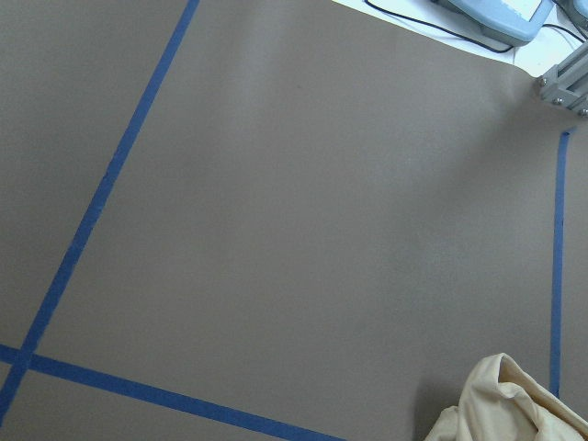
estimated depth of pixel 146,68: 14.5 inches.
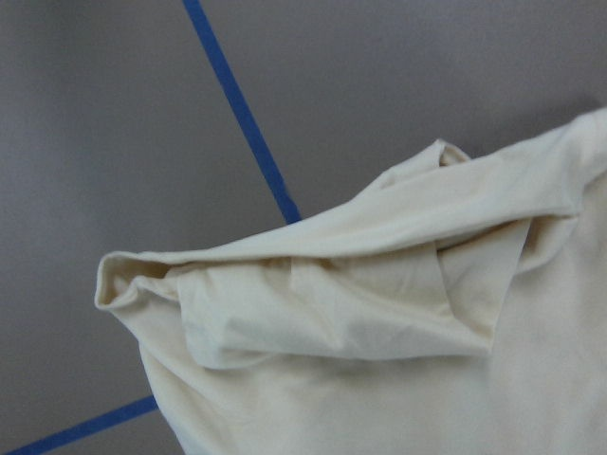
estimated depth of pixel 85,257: 11.8 inches.
